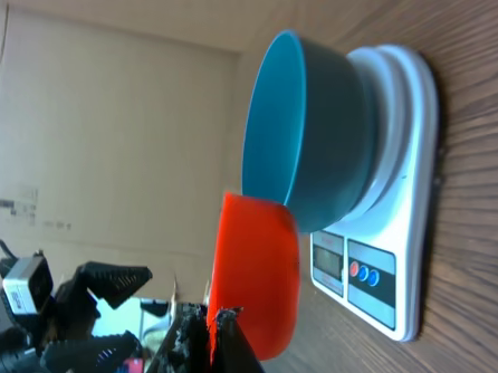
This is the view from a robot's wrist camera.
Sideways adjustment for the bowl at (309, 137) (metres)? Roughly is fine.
Looks like 0.06 metres right.
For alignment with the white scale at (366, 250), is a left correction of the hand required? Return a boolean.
False
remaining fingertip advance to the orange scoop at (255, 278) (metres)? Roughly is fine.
Estimated 0.02 metres.
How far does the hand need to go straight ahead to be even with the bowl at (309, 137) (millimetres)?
146 millimetres or so.
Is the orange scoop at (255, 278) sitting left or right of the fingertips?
Right, that's it.
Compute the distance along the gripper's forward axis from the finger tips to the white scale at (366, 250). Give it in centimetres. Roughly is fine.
17 centimetres in the pointing direction.
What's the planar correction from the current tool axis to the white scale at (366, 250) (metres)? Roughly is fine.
Go 0.12 metres right and 0.08 metres down.
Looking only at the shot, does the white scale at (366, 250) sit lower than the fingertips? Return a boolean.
False.
